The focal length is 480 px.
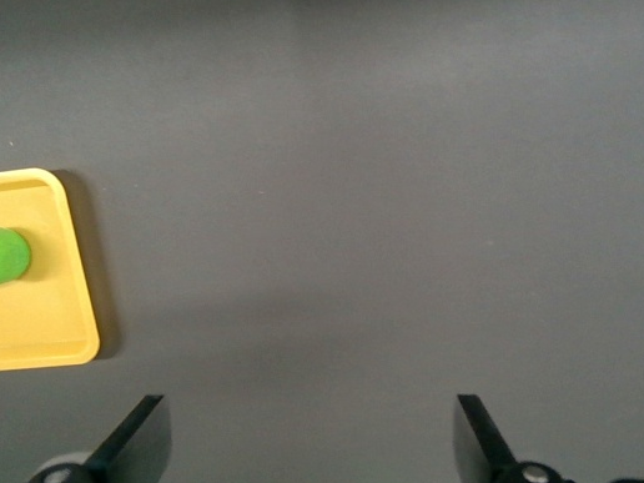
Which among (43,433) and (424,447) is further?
(43,433)

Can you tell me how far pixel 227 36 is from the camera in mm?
571

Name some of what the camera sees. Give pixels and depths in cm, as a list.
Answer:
- tray (71, 276): 65.5 cm

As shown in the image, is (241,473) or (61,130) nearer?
(61,130)

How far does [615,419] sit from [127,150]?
723mm

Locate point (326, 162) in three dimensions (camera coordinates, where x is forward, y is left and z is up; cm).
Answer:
(59.0, -0.6, 9.6)

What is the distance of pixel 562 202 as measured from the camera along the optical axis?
0.57 meters

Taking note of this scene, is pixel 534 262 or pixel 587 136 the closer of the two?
pixel 587 136

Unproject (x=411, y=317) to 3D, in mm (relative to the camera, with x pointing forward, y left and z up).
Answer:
(621, -115, -98)

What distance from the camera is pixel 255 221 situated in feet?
2.02

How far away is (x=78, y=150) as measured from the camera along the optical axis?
62.0cm

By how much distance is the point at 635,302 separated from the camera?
587 millimetres

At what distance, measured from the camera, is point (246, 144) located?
596 millimetres

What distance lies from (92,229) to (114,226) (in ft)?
0.10

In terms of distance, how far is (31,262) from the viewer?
0.66m

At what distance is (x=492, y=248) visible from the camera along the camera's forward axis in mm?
592

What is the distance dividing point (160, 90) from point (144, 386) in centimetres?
40.2

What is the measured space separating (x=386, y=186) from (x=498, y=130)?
0.481 feet
